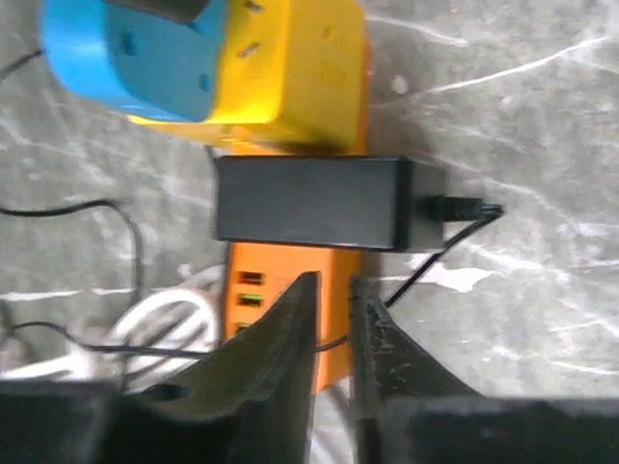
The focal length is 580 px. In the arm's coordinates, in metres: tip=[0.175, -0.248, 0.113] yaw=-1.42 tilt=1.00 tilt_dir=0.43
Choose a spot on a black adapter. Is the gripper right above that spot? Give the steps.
Black adapter: pixel (332, 201)
Where the gripper would land: (439, 273)
Error right in the image ≈ -0.014 m
Error up in the image ≈ 0.024 m
Image right, in the arm's axes = (cos(yaw), sin(yaw)) = (cos(-1.42), sin(-1.42)) = (0.150, -0.989)
Image up, in the arm's axes = (-sin(yaw), cos(yaw)) = (0.989, 0.150)
Move = error right × image right + error up × image up = -0.014 × (0.150, -0.989) + 0.024 × (0.989, 0.150) = (0.022, 0.017) m
New position = tip + move = (0.175, -0.248) + (0.022, 0.017) = (0.197, -0.231) m
Length of the move = √(0.022² + 0.017²) = 0.028 m
Lined up (within 0.02 m)? 0.028 ≥ 0.02, so no
